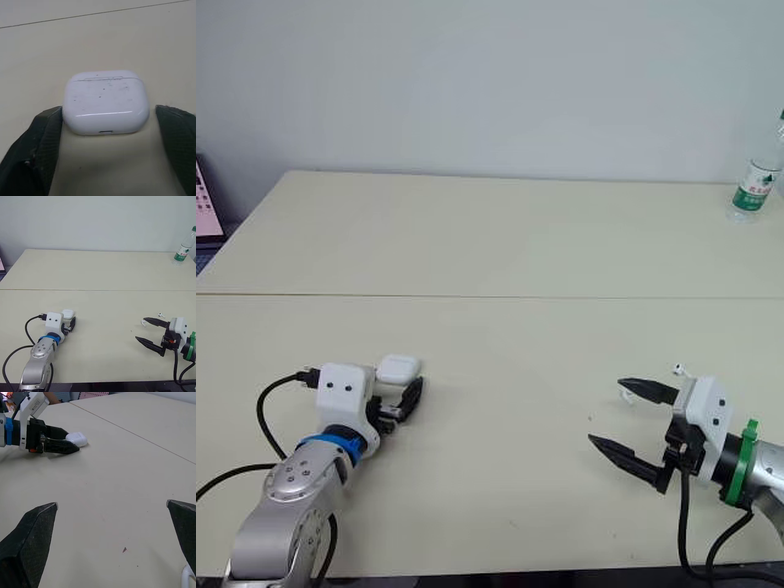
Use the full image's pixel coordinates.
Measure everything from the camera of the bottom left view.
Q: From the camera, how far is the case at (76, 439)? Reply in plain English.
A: Estimated at 35.1 cm.
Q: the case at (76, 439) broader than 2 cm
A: yes
